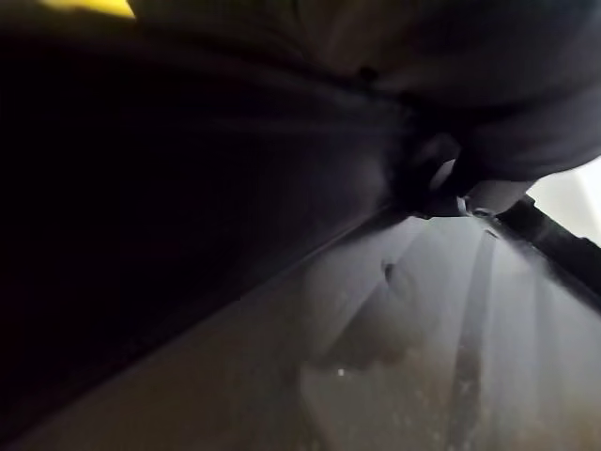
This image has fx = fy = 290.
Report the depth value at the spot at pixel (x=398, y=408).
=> Depth: 7.5 centimeters.
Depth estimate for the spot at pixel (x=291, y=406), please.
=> Around 6.2 centimeters.
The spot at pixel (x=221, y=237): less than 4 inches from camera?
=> yes
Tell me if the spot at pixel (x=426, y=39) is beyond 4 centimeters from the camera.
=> yes
